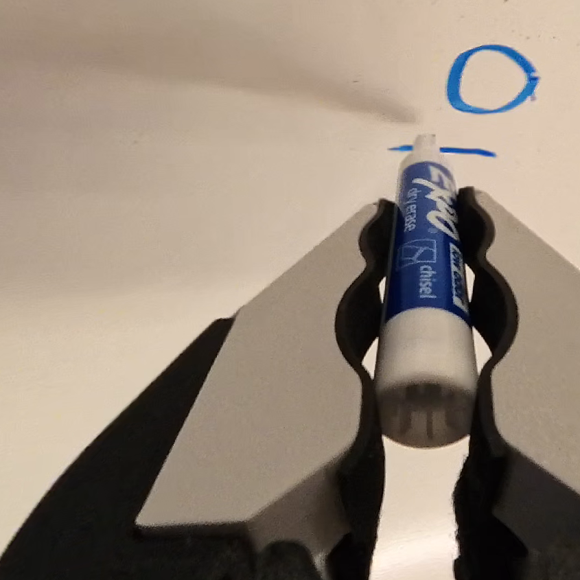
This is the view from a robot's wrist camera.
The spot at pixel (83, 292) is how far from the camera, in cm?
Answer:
18.4
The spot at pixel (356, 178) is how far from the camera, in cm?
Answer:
18.7
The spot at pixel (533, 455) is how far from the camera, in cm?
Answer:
6.6
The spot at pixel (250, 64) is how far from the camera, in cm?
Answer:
17.4
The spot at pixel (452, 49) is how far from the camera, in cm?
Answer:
18.0
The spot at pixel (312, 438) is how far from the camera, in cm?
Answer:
7.6
